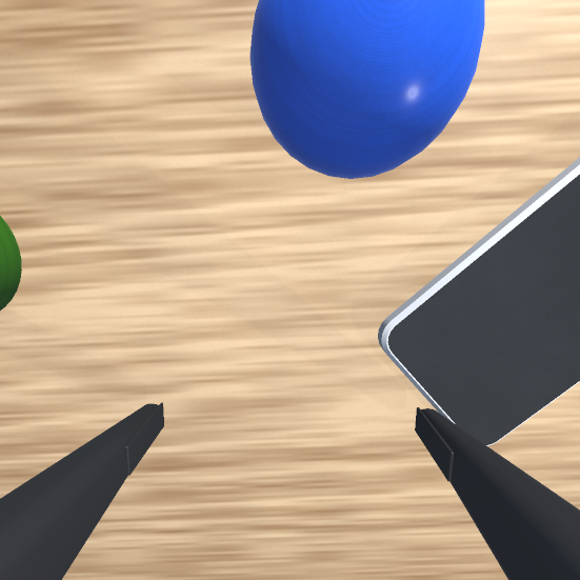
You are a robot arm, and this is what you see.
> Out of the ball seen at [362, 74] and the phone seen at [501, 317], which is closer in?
the ball
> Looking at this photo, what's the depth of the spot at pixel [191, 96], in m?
0.108 m
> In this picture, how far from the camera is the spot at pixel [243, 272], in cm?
11.9 cm
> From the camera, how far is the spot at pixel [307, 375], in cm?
12.6 cm
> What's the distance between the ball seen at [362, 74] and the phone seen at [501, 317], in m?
0.099 m
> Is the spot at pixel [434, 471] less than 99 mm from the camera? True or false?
false
